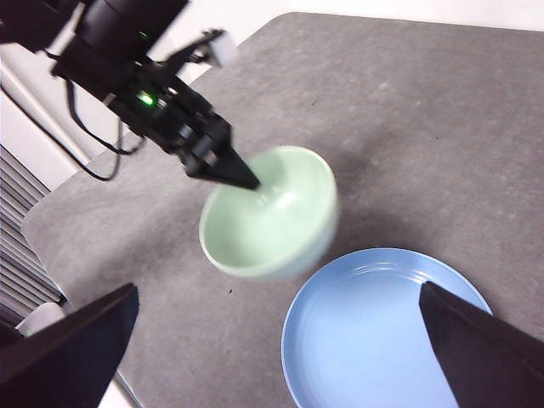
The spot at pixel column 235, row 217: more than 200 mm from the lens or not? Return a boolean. True
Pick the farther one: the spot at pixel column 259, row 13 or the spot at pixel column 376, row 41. The spot at pixel column 259, row 13.
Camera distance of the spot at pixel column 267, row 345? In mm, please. About 417 mm.
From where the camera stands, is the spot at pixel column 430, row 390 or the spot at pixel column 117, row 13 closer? The spot at pixel column 117, row 13.
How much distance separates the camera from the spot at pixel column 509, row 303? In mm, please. About 372 mm.
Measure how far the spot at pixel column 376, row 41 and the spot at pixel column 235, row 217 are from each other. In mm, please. About 528 mm.
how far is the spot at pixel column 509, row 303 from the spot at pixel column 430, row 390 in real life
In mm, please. About 117 mm.
